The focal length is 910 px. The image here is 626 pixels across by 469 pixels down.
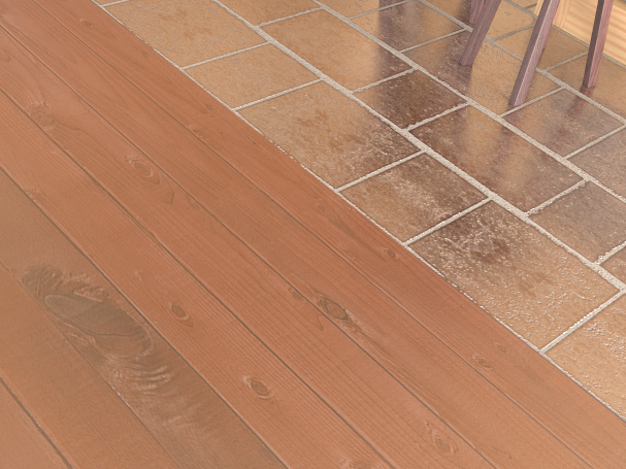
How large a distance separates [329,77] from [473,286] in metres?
1.12

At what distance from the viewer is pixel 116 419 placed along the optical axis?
210 centimetres

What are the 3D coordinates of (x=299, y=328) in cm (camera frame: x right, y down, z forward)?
(-3, 24, 238)

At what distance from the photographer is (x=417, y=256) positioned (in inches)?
105

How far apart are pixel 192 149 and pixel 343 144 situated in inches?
19.8

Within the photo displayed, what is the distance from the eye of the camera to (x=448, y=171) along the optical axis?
300 cm

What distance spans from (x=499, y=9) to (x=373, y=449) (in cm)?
249

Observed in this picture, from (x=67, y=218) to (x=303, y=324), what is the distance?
2.44ft

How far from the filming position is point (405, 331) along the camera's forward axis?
2.42 meters

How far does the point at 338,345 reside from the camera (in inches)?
92.6

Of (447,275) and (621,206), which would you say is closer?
(447,275)

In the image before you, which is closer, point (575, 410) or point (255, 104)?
point (575, 410)

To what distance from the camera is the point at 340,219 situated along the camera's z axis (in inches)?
108

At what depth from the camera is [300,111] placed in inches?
124

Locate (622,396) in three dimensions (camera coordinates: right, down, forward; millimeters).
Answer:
(803, 420, 2341)

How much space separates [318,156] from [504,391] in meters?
1.04

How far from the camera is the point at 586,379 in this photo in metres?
2.37

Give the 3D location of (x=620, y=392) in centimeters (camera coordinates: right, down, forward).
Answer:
(80, 41, 235)

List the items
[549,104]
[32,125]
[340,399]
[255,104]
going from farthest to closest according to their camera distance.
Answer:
1. [549,104]
2. [255,104]
3. [32,125]
4. [340,399]

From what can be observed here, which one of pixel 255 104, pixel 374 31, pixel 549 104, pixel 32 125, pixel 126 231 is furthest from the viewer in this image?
pixel 374 31

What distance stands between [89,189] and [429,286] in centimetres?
103

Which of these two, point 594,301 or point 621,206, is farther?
point 621,206

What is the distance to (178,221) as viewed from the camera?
8.67ft
